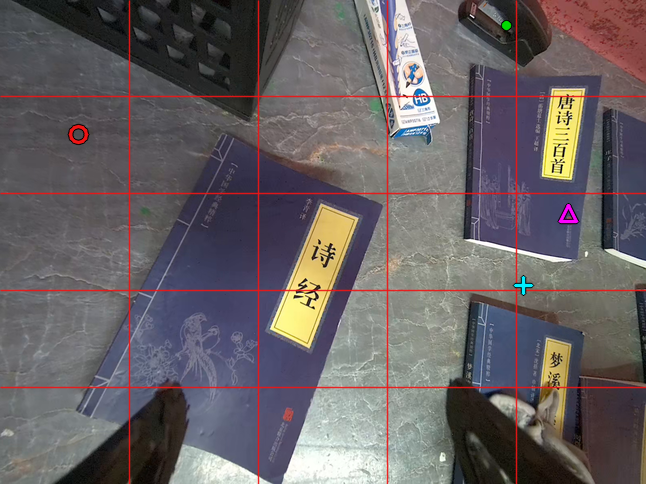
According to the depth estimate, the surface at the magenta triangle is 30 cm from the camera.
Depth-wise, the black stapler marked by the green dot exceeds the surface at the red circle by 13 cm.
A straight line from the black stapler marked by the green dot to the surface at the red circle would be 43 cm long.
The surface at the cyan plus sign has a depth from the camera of 30 cm.
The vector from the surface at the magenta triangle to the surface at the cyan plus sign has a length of 9 cm.
